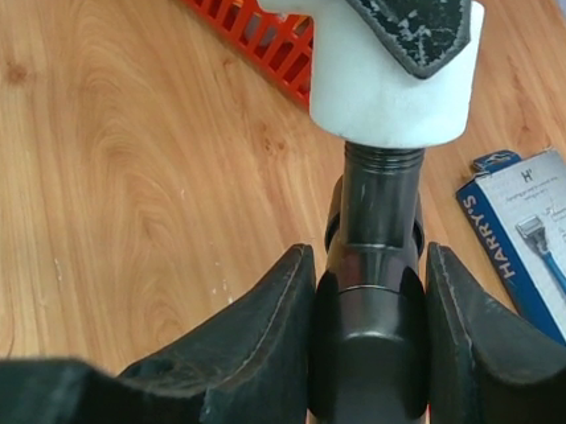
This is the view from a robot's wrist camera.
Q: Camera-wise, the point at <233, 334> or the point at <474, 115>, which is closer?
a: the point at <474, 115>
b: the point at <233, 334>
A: b: the point at <233, 334>
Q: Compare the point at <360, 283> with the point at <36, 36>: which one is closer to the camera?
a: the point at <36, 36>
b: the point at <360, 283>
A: b: the point at <360, 283>
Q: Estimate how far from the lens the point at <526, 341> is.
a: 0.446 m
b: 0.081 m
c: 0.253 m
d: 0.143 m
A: b: 0.081 m
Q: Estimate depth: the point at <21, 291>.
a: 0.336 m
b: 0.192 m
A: a: 0.336 m
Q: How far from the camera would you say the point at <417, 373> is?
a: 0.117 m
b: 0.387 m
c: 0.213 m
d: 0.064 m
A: a: 0.117 m
